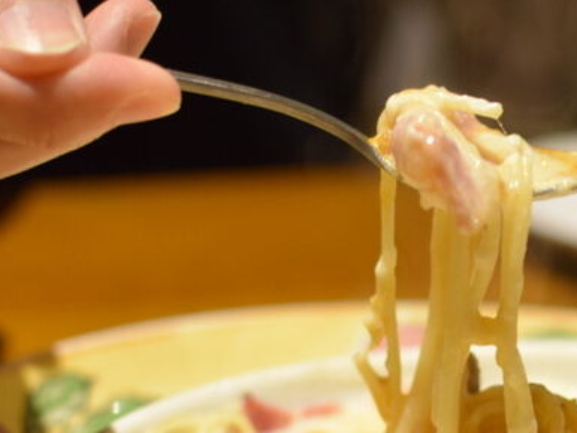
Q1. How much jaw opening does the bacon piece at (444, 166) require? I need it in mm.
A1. 17 mm

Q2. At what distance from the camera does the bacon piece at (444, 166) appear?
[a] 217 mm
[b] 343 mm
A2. [b] 343 mm

